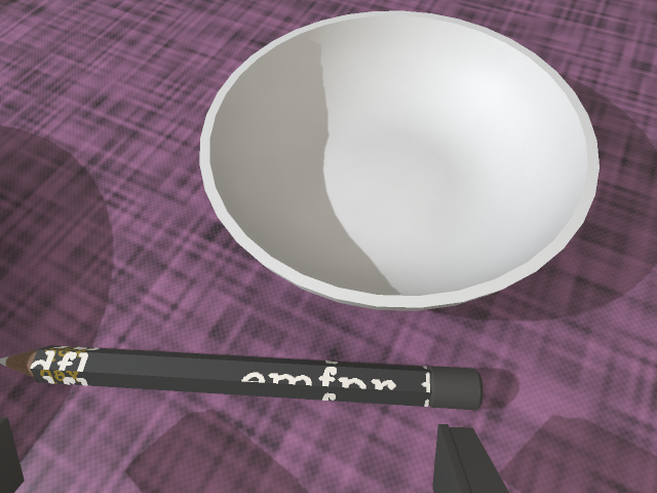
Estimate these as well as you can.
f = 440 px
Query: Need to know the nearer one: the pencil @ 254,376 or the bowl @ 398,159.
Options: the pencil | the bowl
Result: the pencil
Query: Quick one: depth of the point at 376,429?
Options: 119 millimeters | 460 millimeters | 234 millimeters | 61 millimeters
Result: 119 millimeters
Query: Can you tell how far the point at 655,430 is from the camera?
Options: 116 millimeters | 200 millimeters
Result: 116 millimeters
Query: Depth estimate for the point at 300,134, please.
Options: 165 millimeters | 307 millimeters
Result: 165 millimeters
